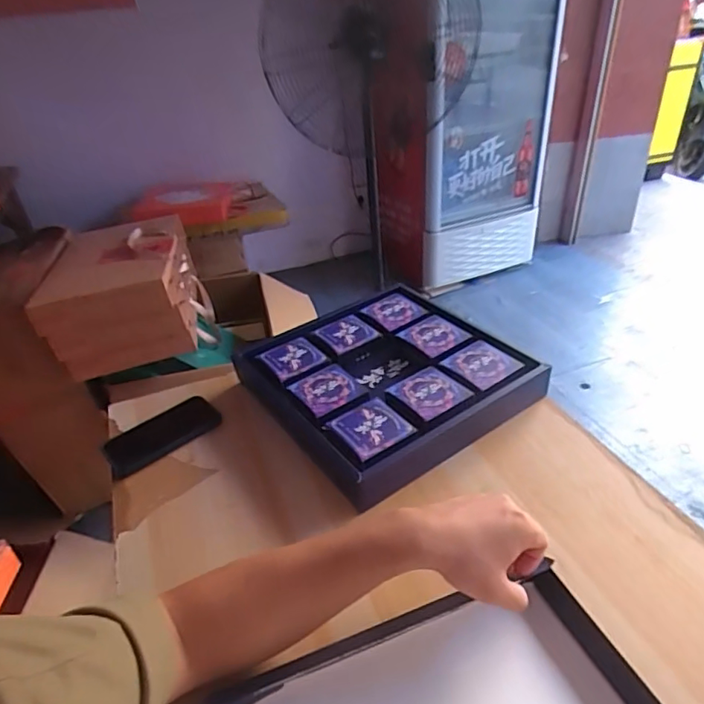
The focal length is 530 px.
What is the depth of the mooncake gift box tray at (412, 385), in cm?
80.7
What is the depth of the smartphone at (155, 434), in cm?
75.0
